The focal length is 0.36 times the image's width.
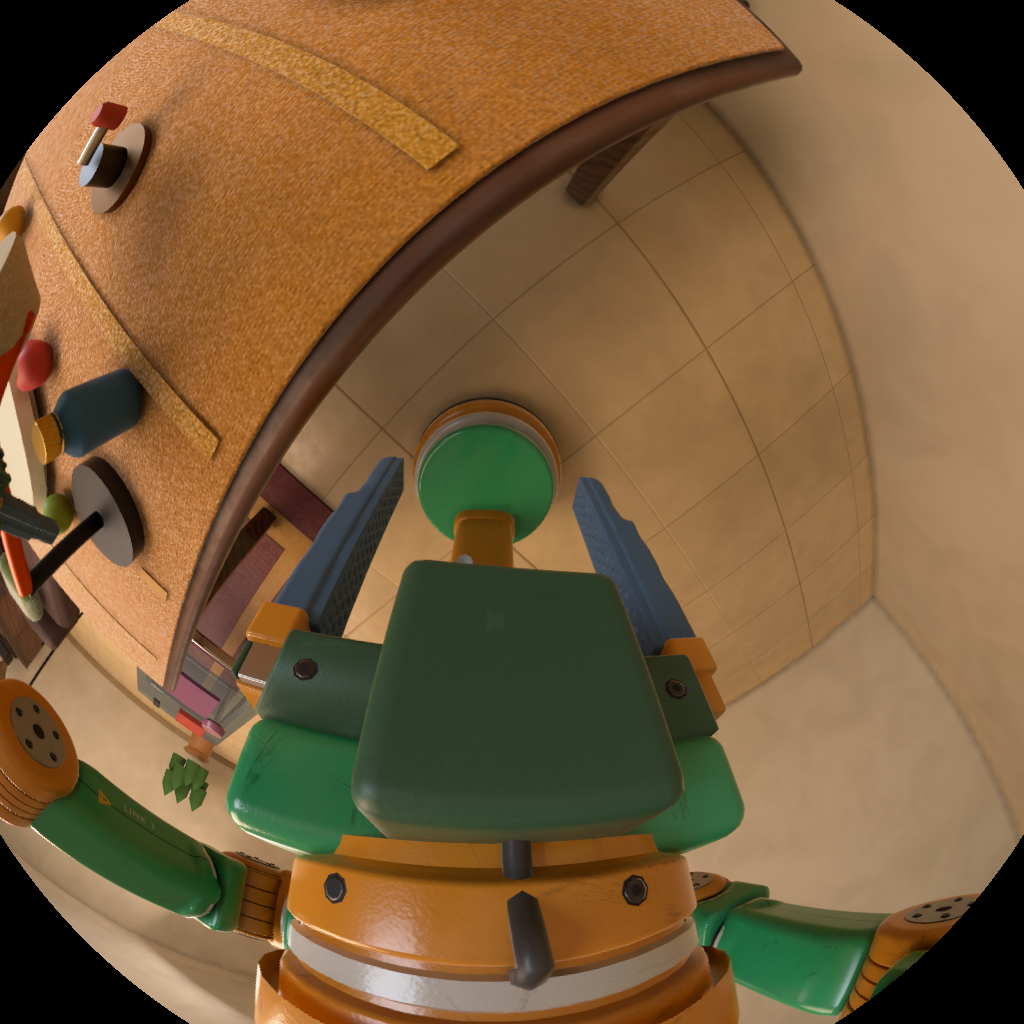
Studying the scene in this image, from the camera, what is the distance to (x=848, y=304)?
708 mm

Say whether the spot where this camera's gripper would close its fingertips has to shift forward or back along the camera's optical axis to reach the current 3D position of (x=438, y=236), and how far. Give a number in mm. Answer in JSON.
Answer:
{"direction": "forward", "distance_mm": 39}

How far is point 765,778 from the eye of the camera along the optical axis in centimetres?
145.3

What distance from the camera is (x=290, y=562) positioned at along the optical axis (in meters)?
1.242

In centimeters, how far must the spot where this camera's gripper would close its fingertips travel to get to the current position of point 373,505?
6.2

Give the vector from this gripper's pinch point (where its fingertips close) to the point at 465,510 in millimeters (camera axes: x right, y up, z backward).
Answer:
(-110, -10, -771)

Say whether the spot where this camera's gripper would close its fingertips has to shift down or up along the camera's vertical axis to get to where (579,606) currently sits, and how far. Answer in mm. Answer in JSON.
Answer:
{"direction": "down", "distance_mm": 26}

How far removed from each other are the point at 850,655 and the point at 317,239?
2961 millimetres

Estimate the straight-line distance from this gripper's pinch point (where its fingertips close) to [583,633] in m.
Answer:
0.131

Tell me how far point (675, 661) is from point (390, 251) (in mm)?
283

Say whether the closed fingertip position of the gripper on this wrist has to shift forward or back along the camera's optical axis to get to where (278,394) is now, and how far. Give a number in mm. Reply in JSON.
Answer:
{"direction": "forward", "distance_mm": 83}

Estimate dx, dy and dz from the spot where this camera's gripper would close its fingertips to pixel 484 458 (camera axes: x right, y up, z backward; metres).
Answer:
(-0.056, 0.115, -0.703)

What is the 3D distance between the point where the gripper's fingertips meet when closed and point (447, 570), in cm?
12.1

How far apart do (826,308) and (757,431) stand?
22.35 inches

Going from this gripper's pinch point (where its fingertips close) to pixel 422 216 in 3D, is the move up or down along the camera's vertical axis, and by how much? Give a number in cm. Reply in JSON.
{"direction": "up", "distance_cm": 19.4}

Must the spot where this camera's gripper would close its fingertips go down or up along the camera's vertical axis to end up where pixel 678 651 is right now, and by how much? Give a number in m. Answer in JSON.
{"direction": "down", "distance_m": 0.048}

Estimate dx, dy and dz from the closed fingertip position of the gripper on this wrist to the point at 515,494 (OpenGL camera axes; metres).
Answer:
(0.019, 0.031, -0.754)

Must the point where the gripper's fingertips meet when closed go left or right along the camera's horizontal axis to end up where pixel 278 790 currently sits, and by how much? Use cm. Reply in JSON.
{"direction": "left", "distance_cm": 2.2}

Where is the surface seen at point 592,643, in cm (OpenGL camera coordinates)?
(0.9, -1.5, -4.0)

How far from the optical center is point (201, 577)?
0.359 meters
